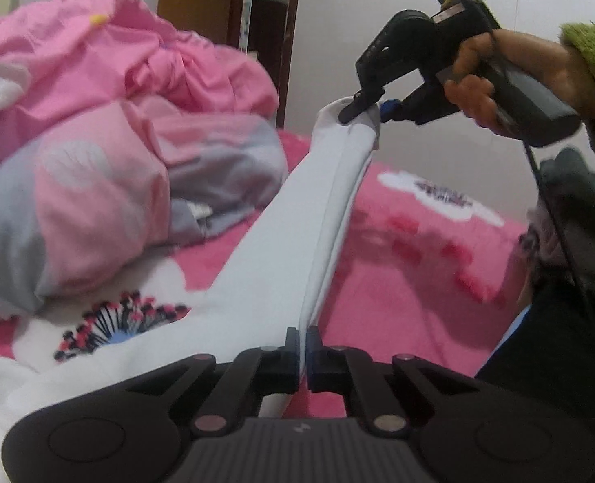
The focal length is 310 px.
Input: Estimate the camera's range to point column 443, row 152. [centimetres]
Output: 133.3 centimetres
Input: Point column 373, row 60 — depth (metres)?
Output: 0.247 metres
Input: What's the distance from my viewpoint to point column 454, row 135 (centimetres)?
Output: 127.3 centimetres
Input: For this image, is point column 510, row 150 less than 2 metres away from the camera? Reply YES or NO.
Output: YES
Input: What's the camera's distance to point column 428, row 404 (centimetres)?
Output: 6.3 centimetres
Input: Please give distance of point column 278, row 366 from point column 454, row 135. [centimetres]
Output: 150.8 centimetres
